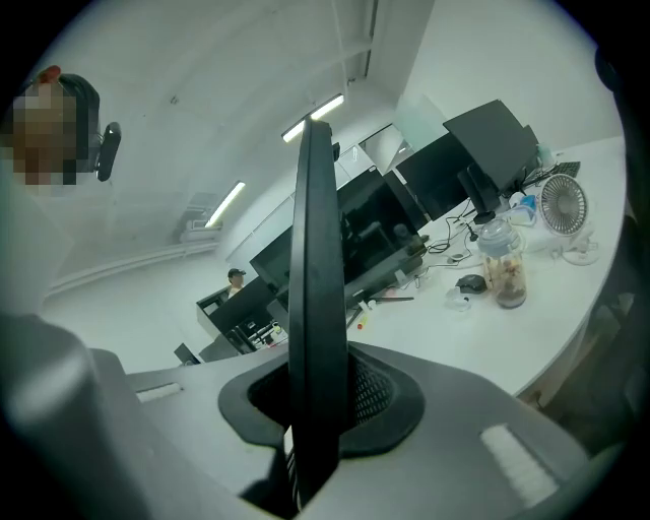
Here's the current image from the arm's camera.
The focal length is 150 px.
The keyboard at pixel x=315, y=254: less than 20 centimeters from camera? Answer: yep
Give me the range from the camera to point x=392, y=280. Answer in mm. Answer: around 660 millimeters
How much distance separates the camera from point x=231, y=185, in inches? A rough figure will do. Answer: around 119 inches
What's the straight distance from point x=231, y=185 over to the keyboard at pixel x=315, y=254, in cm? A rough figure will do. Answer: around 406 centimeters
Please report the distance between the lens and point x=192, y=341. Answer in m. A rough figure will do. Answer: around 2.10 meters
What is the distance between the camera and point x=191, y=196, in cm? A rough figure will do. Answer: around 242 centimeters
